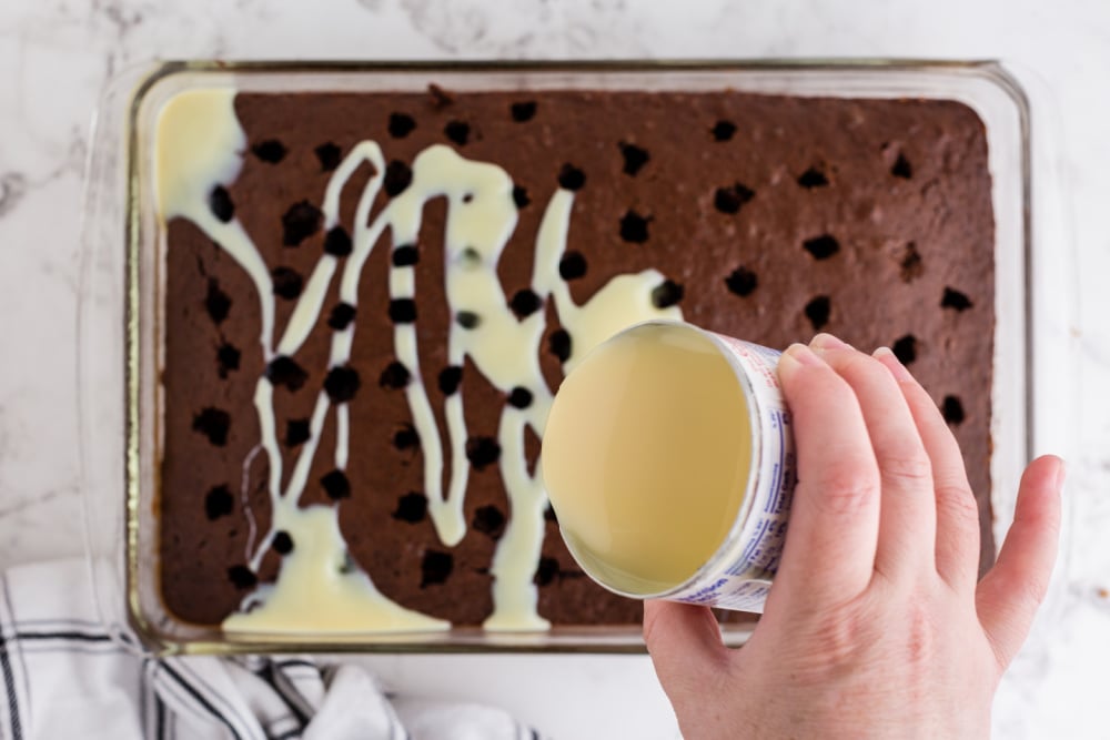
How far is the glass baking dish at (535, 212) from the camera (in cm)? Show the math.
Edge pixels: (77, 355), (1034, 355)
Actual span ≈ 38.0 cm
Span in pixels = 1034 − 77 = 957 px
Focal length ≈ 2310 px
Depth = focal length × actual span ÷ span in pixels = 2310 × 38.0 ÷ 957 = 91.7 cm
